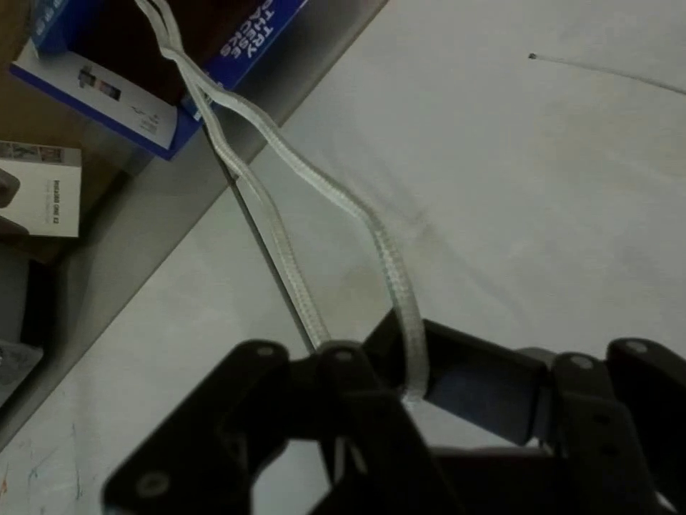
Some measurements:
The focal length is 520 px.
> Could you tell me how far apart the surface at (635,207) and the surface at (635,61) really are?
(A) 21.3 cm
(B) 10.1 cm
B
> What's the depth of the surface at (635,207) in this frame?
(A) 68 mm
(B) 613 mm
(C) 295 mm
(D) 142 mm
C
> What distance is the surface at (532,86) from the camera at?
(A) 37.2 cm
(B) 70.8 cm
A
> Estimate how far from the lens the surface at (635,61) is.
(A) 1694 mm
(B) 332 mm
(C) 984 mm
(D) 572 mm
B
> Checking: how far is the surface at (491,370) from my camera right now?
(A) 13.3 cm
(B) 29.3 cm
A
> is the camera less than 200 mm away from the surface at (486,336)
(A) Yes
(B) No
B
